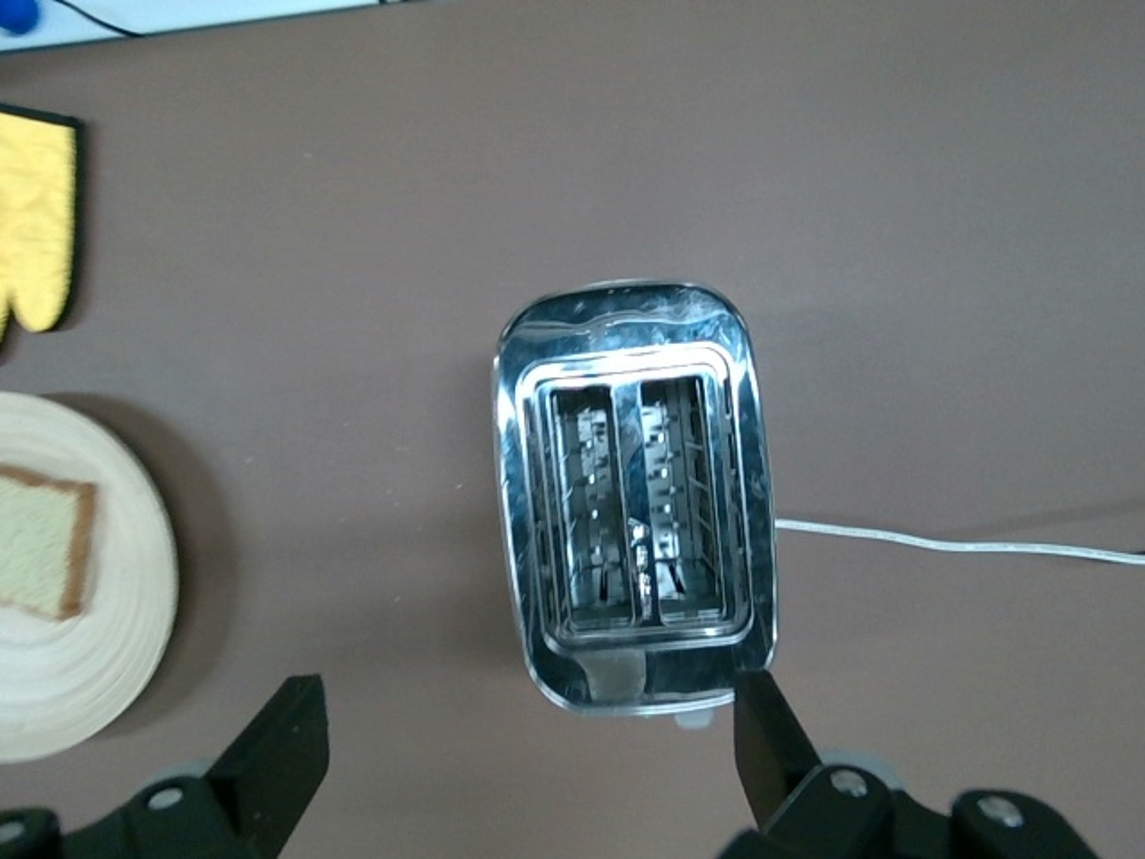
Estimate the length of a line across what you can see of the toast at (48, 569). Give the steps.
Actual size ≈ 12.2 cm
Endpoints: (48, 478), (48, 620)
Size in the image = 620 - 478 = 142 px
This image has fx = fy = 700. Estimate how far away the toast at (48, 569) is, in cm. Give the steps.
Depth = focal length × actual size / size in the image = 700 × 12.2 / 142 = 60.1 cm
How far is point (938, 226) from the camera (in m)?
0.551
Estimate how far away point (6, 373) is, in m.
0.594
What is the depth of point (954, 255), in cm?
55.1
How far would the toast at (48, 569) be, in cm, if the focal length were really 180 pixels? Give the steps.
Depth = focal length × actual size / size in the image = 180 × 12.2 / 142 = 15.5 cm
